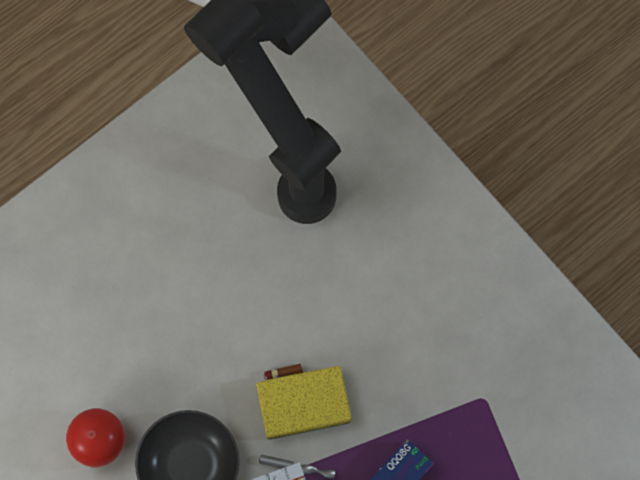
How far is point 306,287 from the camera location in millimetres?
1952

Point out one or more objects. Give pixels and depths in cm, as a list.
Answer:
- sponge [303,402]: 188.1 cm

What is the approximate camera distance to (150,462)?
1.883 meters

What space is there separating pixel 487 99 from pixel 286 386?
3.332 ft

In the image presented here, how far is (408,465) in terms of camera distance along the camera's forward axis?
1854 millimetres

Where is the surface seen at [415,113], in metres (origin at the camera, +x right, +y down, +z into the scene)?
(0.132, -0.174, 2.011)

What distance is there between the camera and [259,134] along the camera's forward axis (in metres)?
2.004

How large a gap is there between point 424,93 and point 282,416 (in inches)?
40.00

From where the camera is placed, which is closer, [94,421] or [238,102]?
[94,421]

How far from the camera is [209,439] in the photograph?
189.6 centimetres

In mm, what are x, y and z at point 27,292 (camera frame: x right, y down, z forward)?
(-391, 70, 1952)

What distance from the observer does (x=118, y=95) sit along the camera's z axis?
272.8 centimetres

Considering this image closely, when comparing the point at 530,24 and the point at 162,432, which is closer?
the point at 162,432

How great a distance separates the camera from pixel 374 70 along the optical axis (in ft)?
6.648

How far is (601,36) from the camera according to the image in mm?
2753

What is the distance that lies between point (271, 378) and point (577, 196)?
0.971m

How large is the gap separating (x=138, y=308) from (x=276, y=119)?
0.383m

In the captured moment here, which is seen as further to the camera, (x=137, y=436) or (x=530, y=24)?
(x=530, y=24)
